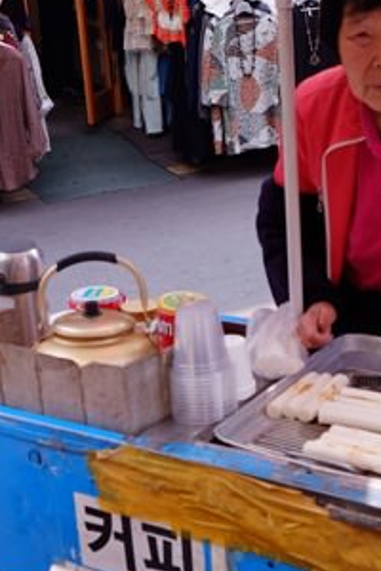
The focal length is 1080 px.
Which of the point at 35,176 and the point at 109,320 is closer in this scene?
the point at 109,320

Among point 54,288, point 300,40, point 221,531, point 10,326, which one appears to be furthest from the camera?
point 300,40

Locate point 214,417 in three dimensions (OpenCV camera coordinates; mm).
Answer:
(47, 263, 2143)

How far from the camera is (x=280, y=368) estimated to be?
236cm

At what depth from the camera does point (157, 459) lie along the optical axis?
1.99 m

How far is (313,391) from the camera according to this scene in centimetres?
220

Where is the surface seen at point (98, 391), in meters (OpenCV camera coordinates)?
(-0.18, 0.21, 2.11)

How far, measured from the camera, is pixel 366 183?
2580 millimetres

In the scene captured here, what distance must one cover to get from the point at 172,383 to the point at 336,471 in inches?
15.7

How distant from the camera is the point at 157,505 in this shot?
6.59 ft

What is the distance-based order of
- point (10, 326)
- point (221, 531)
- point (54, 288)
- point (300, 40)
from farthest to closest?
point (300, 40) > point (54, 288) > point (10, 326) > point (221, 531)

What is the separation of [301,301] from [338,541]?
2.90ft

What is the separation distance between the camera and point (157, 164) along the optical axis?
917 cm

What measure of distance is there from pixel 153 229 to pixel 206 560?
215 inches

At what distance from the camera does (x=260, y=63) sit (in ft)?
27.0

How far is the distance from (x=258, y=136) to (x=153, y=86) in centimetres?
125

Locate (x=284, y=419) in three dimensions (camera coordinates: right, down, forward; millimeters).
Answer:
(186, 267, 2144)

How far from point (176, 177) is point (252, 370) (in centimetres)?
654

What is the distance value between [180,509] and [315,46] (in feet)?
22.1

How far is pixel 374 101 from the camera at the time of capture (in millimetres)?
2392

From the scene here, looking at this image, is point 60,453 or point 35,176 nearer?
point 60,453

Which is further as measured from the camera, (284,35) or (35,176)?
(35,176)

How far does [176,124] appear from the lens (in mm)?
8999
